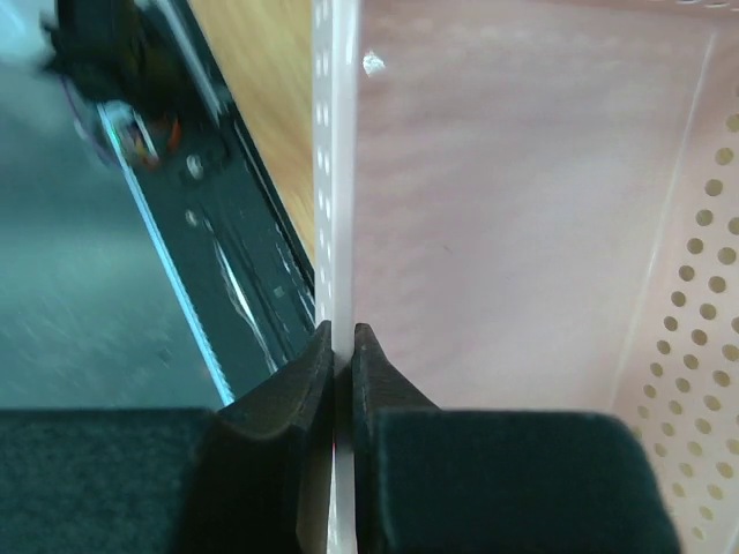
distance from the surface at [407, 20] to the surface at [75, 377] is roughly 50.1 centimeters
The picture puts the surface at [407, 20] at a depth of 16.8 centimeters.
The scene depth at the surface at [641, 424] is 25.6 centimeters.
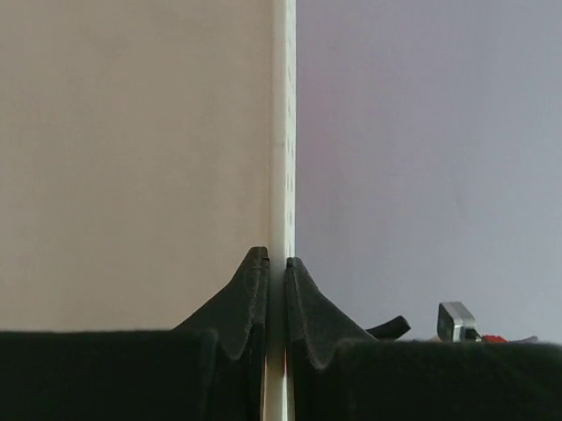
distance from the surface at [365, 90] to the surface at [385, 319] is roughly 42.4 centimeters
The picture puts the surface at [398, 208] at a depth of 74.2 centimeters.
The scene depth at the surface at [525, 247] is 72.3 centimeters.
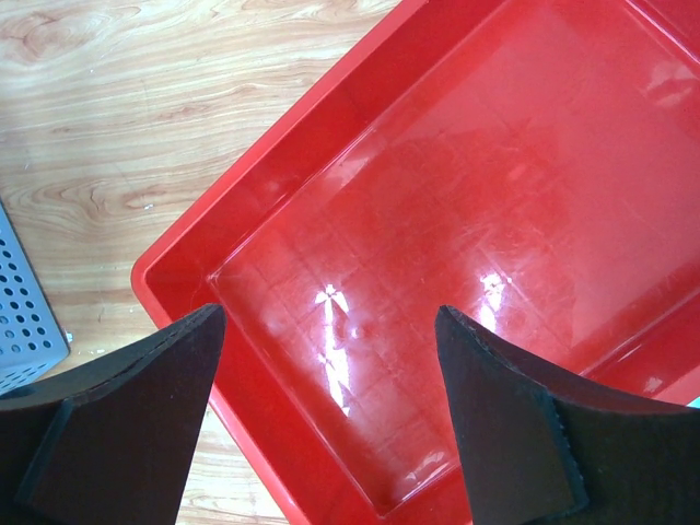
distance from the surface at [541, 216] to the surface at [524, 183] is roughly 2.8 centimeters
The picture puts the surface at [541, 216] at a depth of 32.1 centimeters.
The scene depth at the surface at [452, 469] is 32.8 centimeters.
